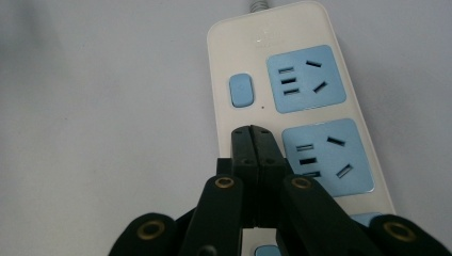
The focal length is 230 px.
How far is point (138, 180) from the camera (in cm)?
15.0
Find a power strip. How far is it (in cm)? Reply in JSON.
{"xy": [283, 88], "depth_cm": 11.9}
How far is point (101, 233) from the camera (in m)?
0.145
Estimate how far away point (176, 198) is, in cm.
14.2
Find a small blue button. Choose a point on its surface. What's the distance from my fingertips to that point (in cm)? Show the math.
Where the fingertips would meet: at (244, 141), depth ≈ 11.2 cm
Small blue button: at (240, 83), depth ≈ 12.3 cm
Ahead = object depth − fingertip depth = 12.3 − 11.2 = 1.1 cm
Right of the fingertips ≈ -0.1 cm
Down from the fingertips ≈ -3.0 cm
Distance = √(ahead² + right² + down²) = √(1.1² + (-0.1)² + (-3.0)²) = 3.2 cm
